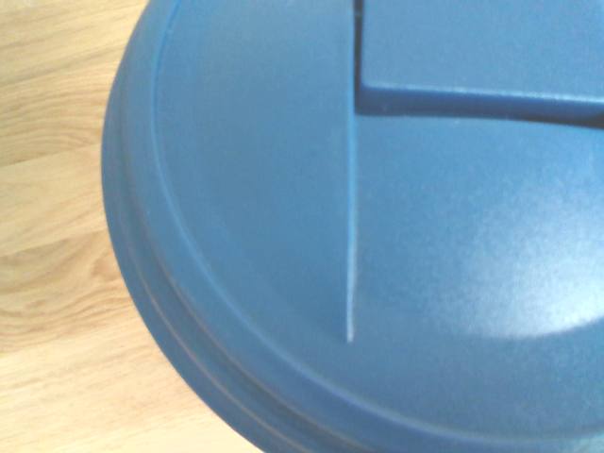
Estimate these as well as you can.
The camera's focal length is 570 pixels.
### What's the camera depth reading for the spot at pixel (91,300)? I need it in mm.
Estimated at 303 millimetres.

### Distance of the spot at pixel (58,110) from the lens? I need it in mm.
Estimated at 334 millimetres.

### If you measured straight from the spot at pixel (47,107) to the spot at pixel (91,300) with a ruler, what would you get? I need it in mm.
About 119 millimetres apart.

### How far into the scene is the spot at pixel (54,209), counting from the camera? I need it in mm.
Depth: 316 millimetres.

### Kindly provide the distance between the spot at pixel (30,193) and the spot at pixel (115,292). I need it in mm.
I'd say 74 millimetres.

